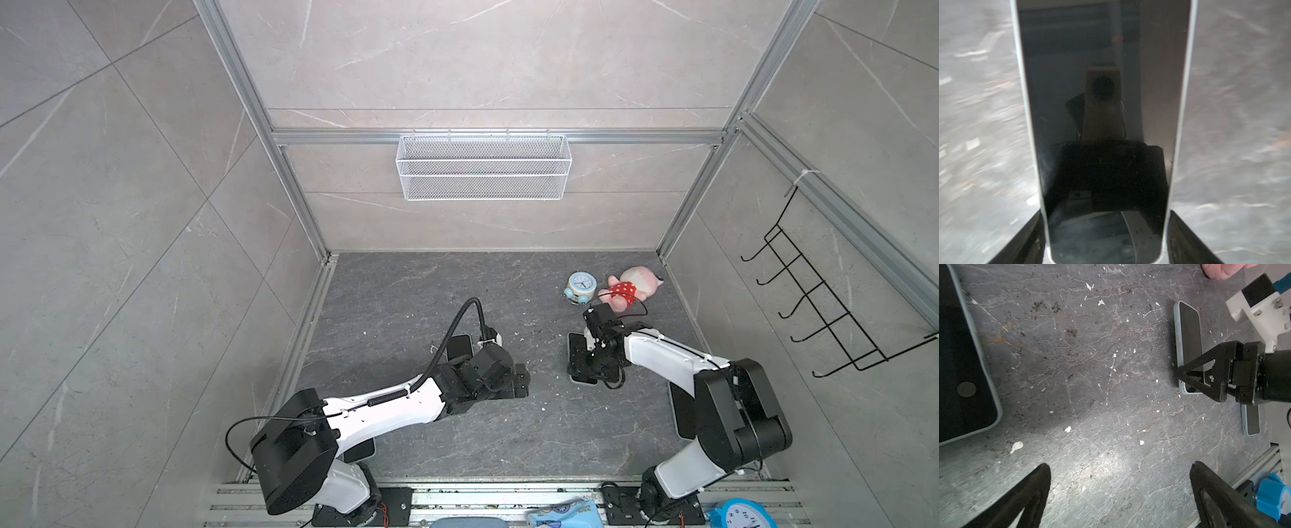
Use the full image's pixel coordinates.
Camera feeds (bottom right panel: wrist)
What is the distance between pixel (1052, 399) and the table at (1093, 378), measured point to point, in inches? roughly 2.2 in
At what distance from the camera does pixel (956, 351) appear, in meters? roughly 0.135 m
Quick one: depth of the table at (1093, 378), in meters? roughly 0.199 m
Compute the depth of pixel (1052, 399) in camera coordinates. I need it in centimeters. roughly 17.7 cm
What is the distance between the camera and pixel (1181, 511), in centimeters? roughly 26.0 cm
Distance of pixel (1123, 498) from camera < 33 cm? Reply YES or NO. YES
